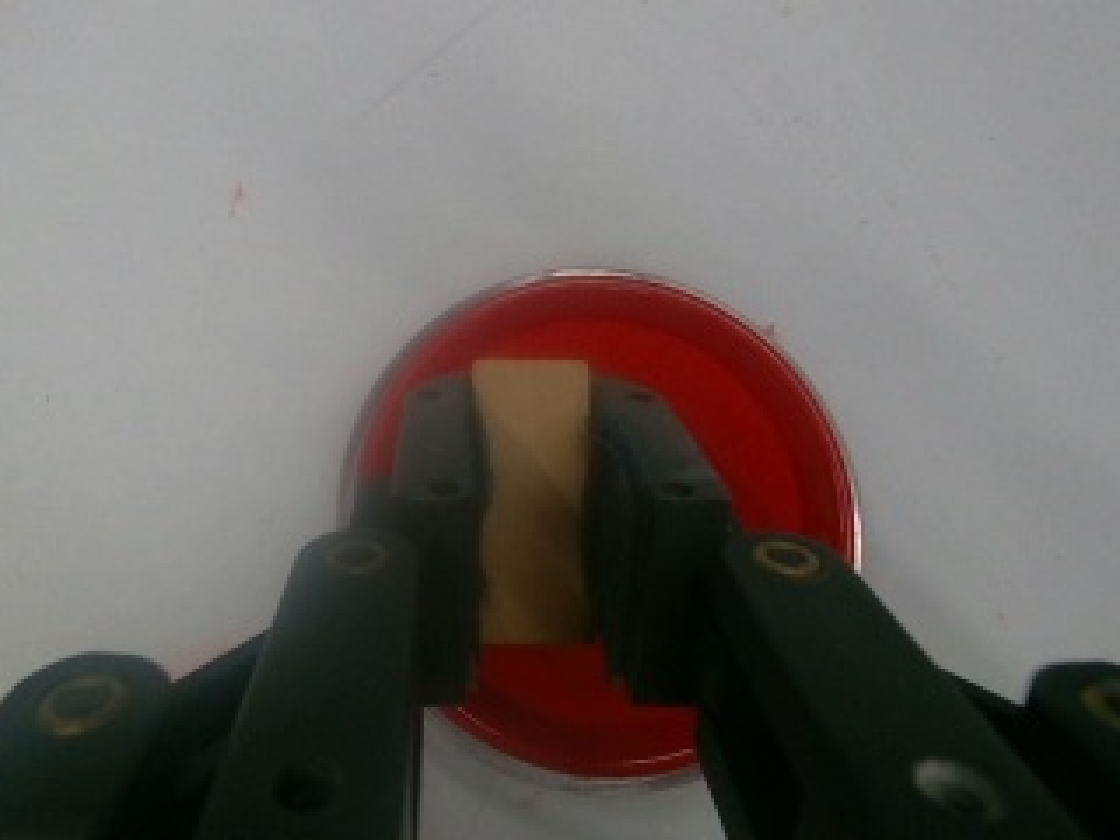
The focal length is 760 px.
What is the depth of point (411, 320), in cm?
13.8
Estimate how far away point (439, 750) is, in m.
0.120
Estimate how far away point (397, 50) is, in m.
0.152
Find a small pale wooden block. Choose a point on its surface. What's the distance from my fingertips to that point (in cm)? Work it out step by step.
Where the fingertips would meet: pixel (524, 463), depth ~ 11.2 cm
Small pale wooden block: pixel (530, 393), depth ~ 9.7 cm
Forward = object depth - fingertip depth = 9.7 - 11.2 = -1.5 cm
Right of the fingertips ~ 0.0 cm
Down from the fingertips ~ -1.0 cm
Straight-line distance = sqrt(forward**2 + right**2 + down**2) = sqrt((-1.5)**2 + 0.0**2 + (-1.0)**2) = 1.8 cm
